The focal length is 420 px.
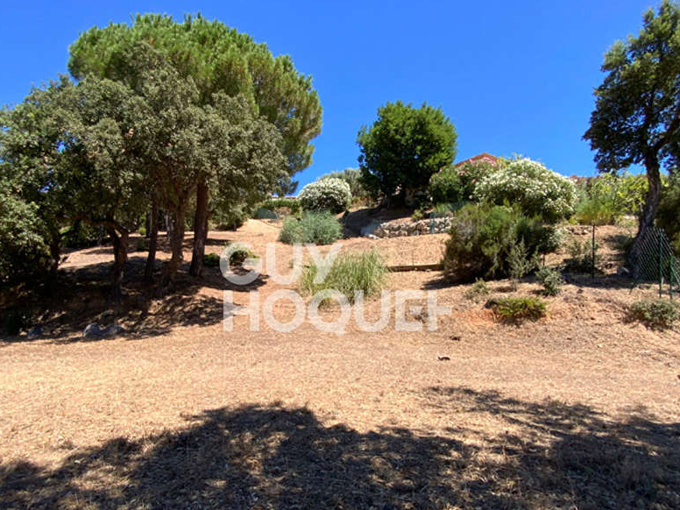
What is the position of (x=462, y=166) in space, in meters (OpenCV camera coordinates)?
(6.22, -4.46, 22.19)

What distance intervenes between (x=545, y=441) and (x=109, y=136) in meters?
9.14

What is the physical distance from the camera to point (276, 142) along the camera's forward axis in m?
11.5

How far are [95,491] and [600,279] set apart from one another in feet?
33.6

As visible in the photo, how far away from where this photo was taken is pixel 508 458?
3.04 meters

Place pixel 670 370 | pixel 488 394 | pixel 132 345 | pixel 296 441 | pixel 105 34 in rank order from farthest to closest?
pixel 105 34, pixel 132 345, pixel 670 370, pixel 488 394, pixel 296 441

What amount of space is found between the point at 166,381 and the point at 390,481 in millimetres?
3708

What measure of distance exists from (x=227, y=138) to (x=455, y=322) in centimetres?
632

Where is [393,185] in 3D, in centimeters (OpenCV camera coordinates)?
(291, -370, 2348)

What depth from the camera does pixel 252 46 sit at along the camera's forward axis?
1564 cm

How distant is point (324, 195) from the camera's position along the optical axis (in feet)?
79.1

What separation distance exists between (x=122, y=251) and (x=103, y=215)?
1467mm

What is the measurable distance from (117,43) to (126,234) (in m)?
6.20

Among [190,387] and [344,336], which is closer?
[190,387]

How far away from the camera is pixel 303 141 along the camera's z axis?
19.3 metres

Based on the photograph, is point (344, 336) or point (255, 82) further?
point (255, 82)

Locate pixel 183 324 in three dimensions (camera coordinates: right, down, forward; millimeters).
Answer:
(-3634, 1636, 9719)

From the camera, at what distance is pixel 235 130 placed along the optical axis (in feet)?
32.7

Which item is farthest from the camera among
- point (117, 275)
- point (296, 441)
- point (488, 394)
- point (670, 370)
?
point (117, 275)

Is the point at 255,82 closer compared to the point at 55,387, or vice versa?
the point at 55,387

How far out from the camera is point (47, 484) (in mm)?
2632

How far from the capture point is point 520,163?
13495mm

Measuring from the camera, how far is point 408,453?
3135 mm
